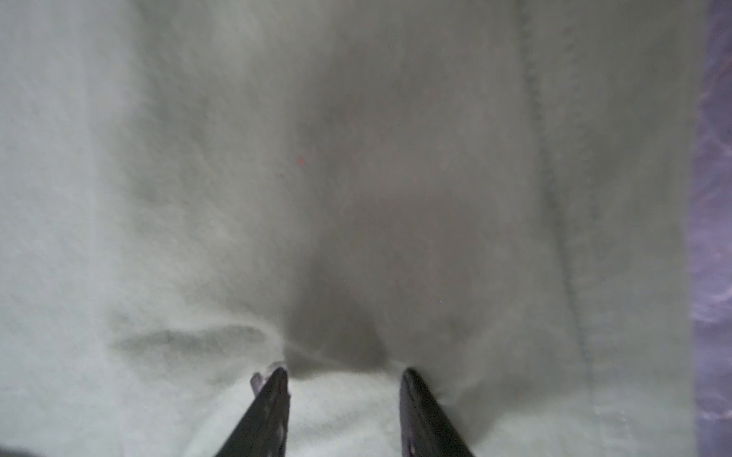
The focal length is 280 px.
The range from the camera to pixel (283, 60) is 71mm.
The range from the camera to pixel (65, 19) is 71mm.
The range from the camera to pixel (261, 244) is 89mm.
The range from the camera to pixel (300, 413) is 110mm.
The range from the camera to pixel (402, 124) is 74mm.
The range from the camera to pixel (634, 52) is 64mm.
